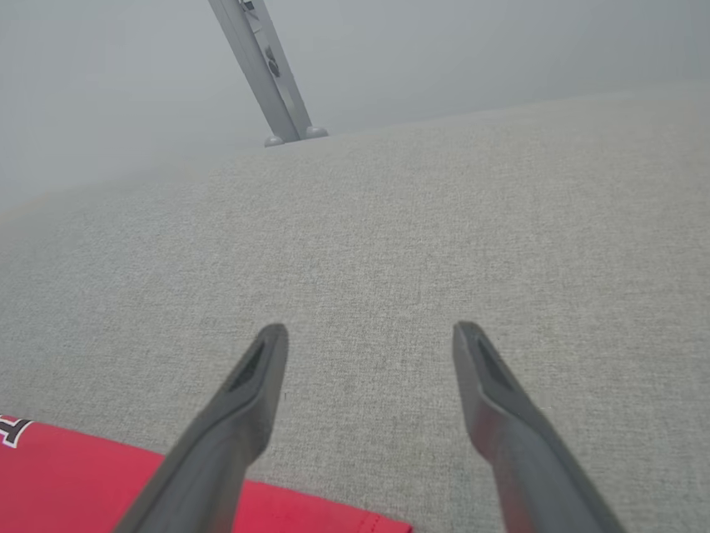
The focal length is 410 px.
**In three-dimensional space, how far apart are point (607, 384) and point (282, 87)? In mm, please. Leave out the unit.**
638

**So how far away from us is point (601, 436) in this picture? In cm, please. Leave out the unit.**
14.4

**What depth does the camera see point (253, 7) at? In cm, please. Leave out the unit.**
59.2

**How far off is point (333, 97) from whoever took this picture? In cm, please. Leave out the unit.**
66.0

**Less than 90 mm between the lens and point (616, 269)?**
No

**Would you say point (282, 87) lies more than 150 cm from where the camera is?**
No

